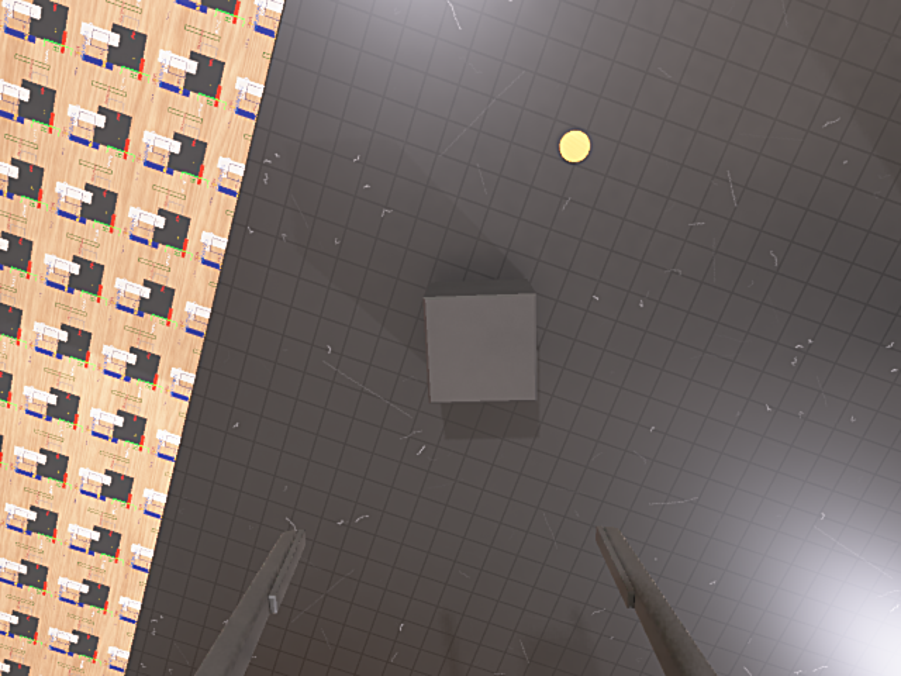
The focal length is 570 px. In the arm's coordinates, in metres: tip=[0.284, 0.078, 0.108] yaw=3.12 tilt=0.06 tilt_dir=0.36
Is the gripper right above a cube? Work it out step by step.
Cube: pixel (480, 341)
Spot straight below the gripper: (465, 353)
Gap right in the picture ~ 0.009 m
Gap up in the picture ~ 0.007 m
Picture right, in the arm's axes = (cos(yaw), sin(yaw)) = (cos(3.12), sin(3.12)) = (-1.000, 0.022)
Picture up, in the arm's axes = (-sin(yaw), cos(yaw)) = (-0.022, -1.000)
Move = gap right * picture right + gap up * picture up = 0.009 * (-1.000, 0.022) + 0.007 * (-0.022, -1.000) = (-0.009, -0.007) m
New position = tip + move = (0.284, 0.078) + (-0.009, -0.007) = (0.275, 0.071) m
Distance to move = sqrt((-0.009)**2 + (-0.007)**2) = 0.011 m
Lined up (within 0.02 m)? 0.011 < 0.02, so yes
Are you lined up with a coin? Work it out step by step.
Coin: pixel (575, 145)
Spot straight below the gripper: (465, 353)
Gap right in the picture ~ 0.066 m
Gap up in the picture ~ 0.114 m
Picture right, in the arm's axes = (cos(yaw), sin(yaw)) = (cos(3.12), sin(3.12)) = (-1.000, 0.022)
Picture up, in the arm's axes = (-sin(yaw), cos(yaw)) = (-0.022, -1.000)
Move = gap right * picture right + gap up * picture up = 0.066 * (-1.000, 0.022) + 0.114 * (-0.022, -1.000) = (-0.069, -0.113) m
New position = tip + move = (0.284, 0.078) + (-0.069, -0.113) = (0.215, -0.035) m
Distance to move = sqrt((-0.069)**2 + (-0.113)**2) = 0.132 m
Lined up (within 0.02 m)? 0.132 >= 0.02, so no
